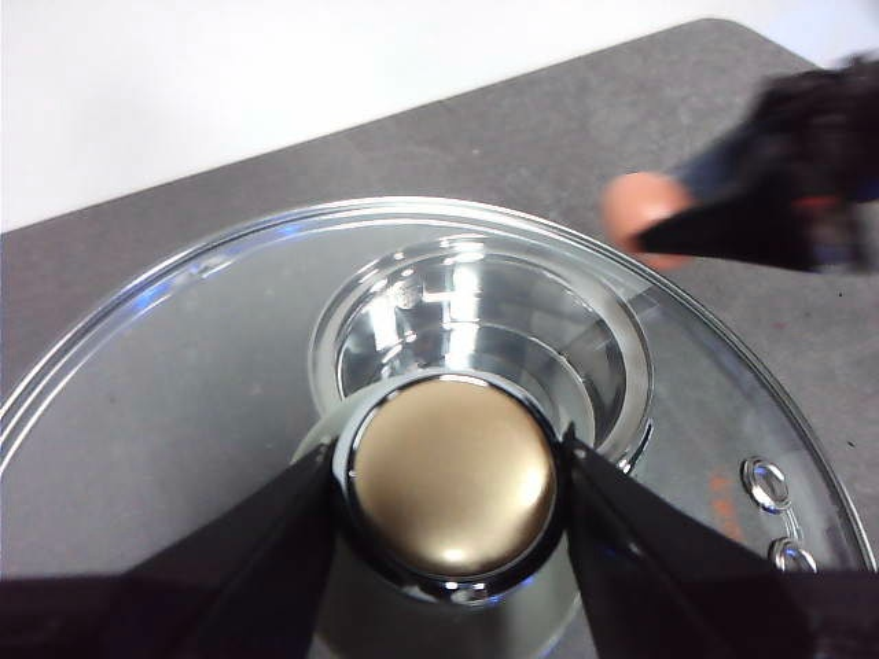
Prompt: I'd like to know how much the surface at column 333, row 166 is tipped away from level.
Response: 0 deg.

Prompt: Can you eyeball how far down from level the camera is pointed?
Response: 49 deg.

